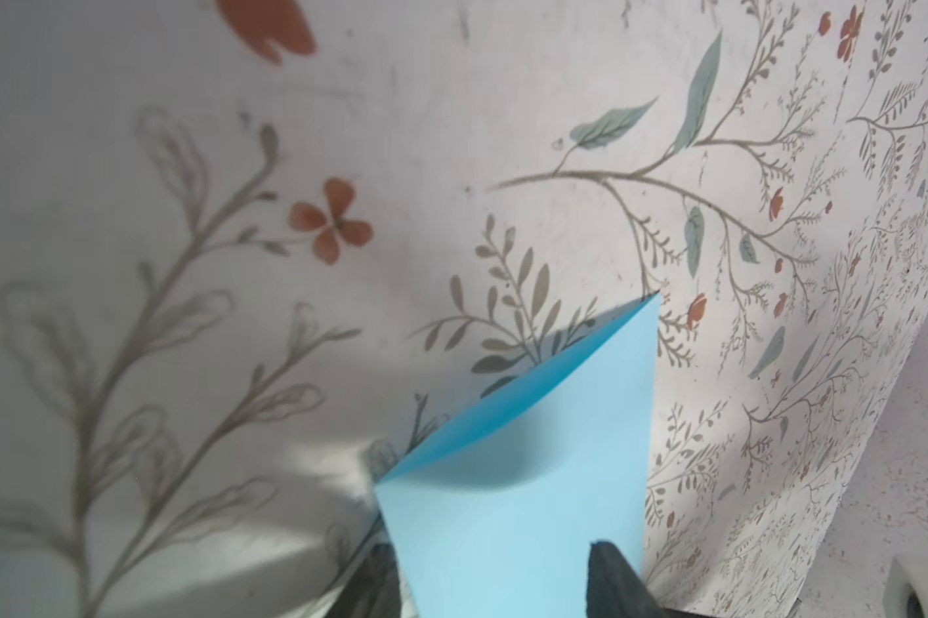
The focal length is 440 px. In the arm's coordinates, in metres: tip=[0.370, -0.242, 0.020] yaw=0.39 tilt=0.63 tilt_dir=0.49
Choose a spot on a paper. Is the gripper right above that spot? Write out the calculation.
Paper: at (520, 518)
Going straight down, the gripper lands at: (451, 517)
Offset right in the picture: about 0.021 m
Offset up in the picture: about -0.014 m
Picture right, in the arm's axes = (cos(yaw), sin(yaw)) = (cos(0.39), sin(0.39)) = (0.925, 0.380)
Picture up, in the arm's axes = (-sin(yaw), cos(yaw)) = (-0.380, 0.925)
Move = offset right * picture right + offset up * picture up = 0.021 * (0.925, 0.380) + (-0.014) * (-0.380, 0.925) = (0.025, -0.005) m
New position = tip + move = (0.370, -0.242) + (0.025, -0.005) = (0.395, -0.247) m
Distance to move = sqrt(0.025^2 + (-0.005)^2) = 0.025 m
Lined up (within 0.02 m)? 0.025 >= 0.02, so no
